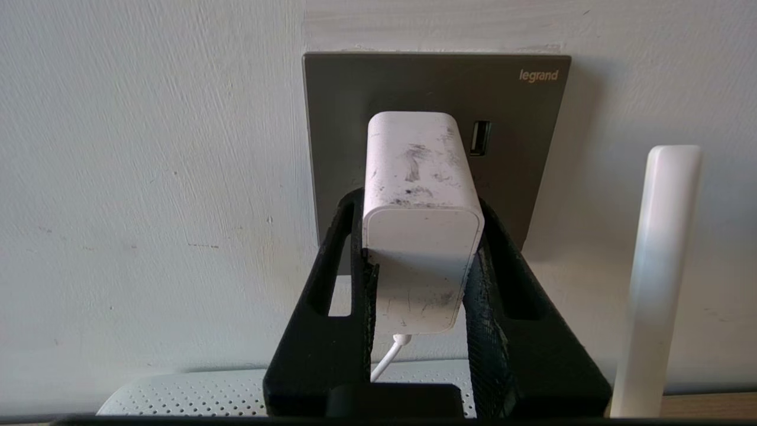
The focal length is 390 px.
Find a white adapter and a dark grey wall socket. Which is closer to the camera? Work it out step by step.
White adapter: pixel (421, 207), depth ≈ 9.0 cm
Dark grey wall socket: pixel (498, 90), depth ≈ 12.5 cm
Depths: 9.0 < 12.5
Closer: white adapter
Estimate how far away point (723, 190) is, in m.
0.164
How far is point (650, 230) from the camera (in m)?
0.103
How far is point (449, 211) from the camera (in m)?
0.090
